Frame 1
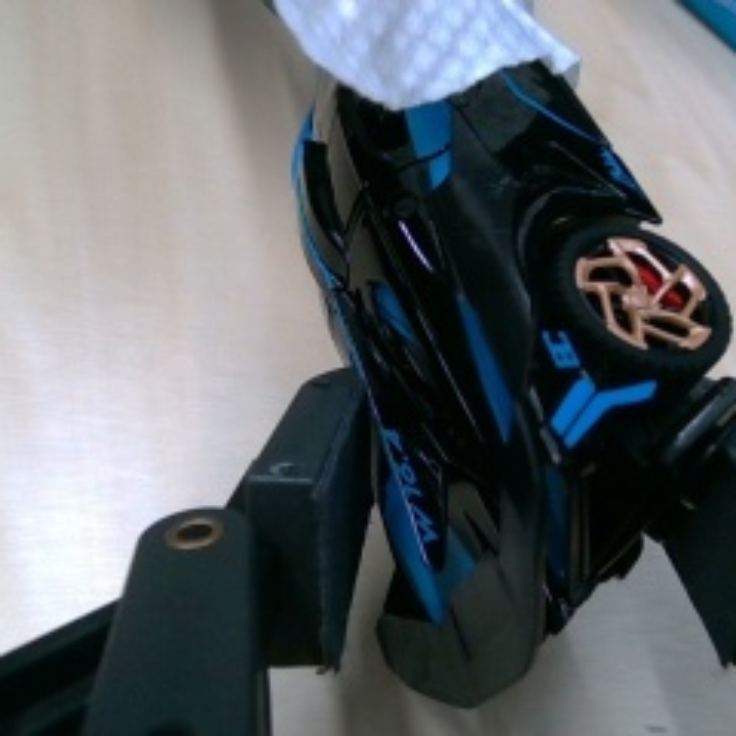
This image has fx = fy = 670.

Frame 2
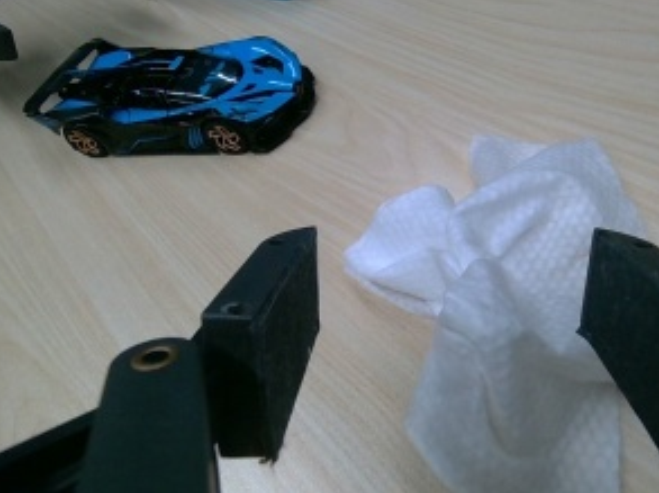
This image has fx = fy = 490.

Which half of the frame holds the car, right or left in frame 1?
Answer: Right.
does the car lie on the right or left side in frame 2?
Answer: Left.
